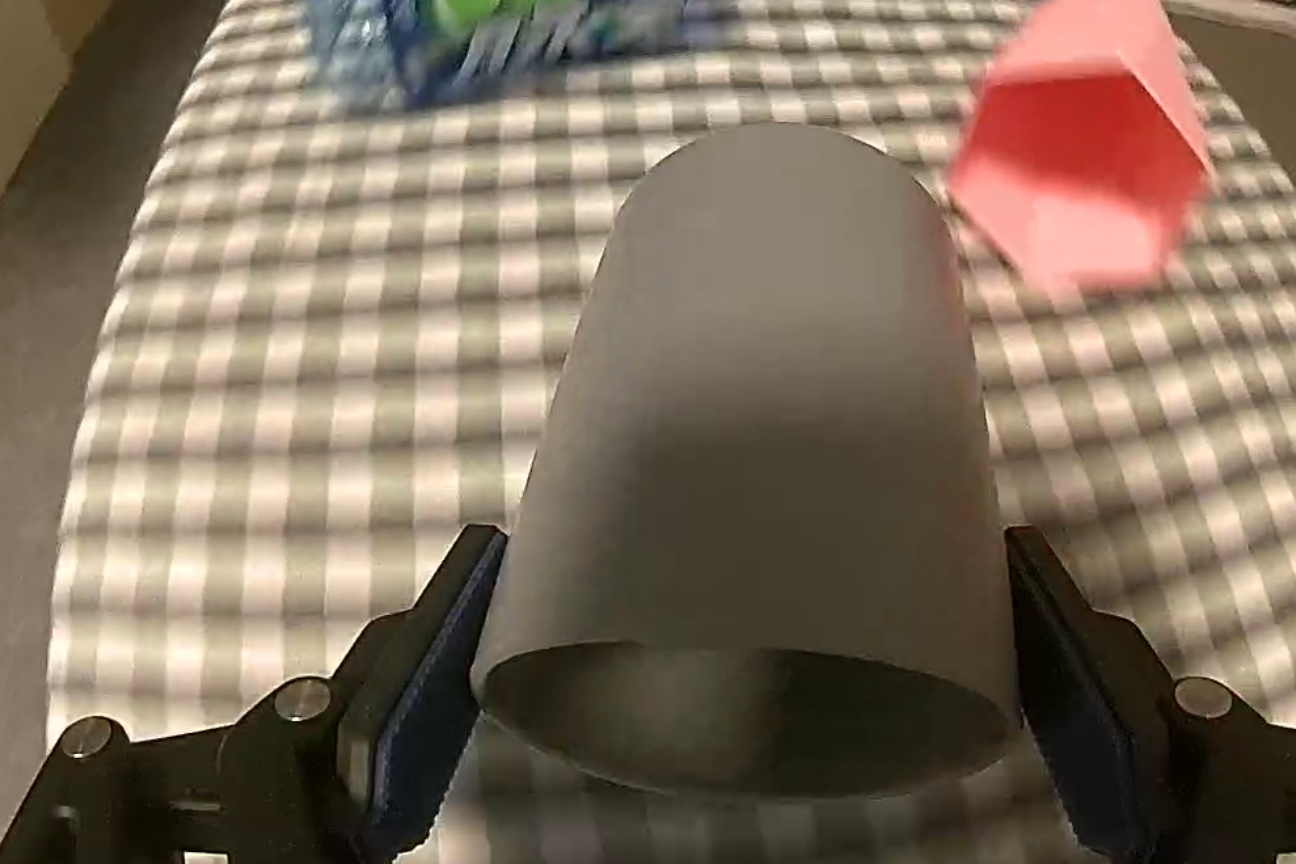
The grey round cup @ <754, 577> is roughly 0.059 m across.
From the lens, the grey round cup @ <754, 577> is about 0.075 m away.
